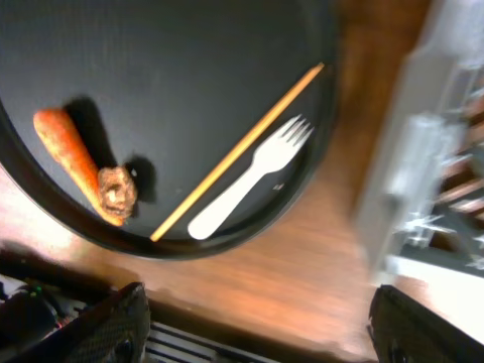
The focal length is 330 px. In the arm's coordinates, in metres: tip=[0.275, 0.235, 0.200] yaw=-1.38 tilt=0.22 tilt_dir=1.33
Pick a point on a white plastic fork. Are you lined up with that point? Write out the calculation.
White plastic fork: pixel (279, 147)
Where the gripper would land: (307, 148)
Error right in the image ≈ -0.024 m
Error up in the image ≈ -0.003 m
Image right, in the arm's axes = (cos(yaw), sin(yaw)) = (cos(-1.38), sin(-1.38)) = (0.190, -0.982)
Image up, in the arm's axes = (-sin(yaw), cos(yaw)) = (0.982, 0.190)
Move = error right × image right + error up × image up = -0.024 × (0.190, -0.982) + (-0.003) × (0.982, 0.190) = (-0.008, 0.023) m
Goal = tip + move = (0.275, 0.235) + (-0.008, 0.023) = (0.267, 0.258) m
Length of the move = √((-0.008)² + 0.023²) = 0.024 m
Lined up (within 0.02 m)? 0.024 ≥ 0.02, so no
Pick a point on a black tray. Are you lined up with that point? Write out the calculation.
Black tray: pixel (165, 72)
Where the gripper would land: (307, 148)
Error right in the image ≈ -0.127 m
Error up in the image ≈ 0.059 m
Image right, in the arm's axes = (cos(yaw), sin(yaw)) = (cos(-1.38), sin(-1.38)) = (0.190, -0.982)
Image up, in the arm's axes = (-sin(yaw), cos(yaw)) = (0.982, 0.190)
Move = error right × image right + error up × image up = -0.127 × (0.190, -0.982) + 0.059 × (0.982, 0.190) = (0.034, 0.136) m
Goal = tip + move = (0.275, 0.235) + (0.034, 0.136) = (0.309, 0.371) m
Length of the move = √(0.034² + 0.136²) = 0.140 m
Lined up (within 0.02 m)? 0.140 ≥ 0.02, so no
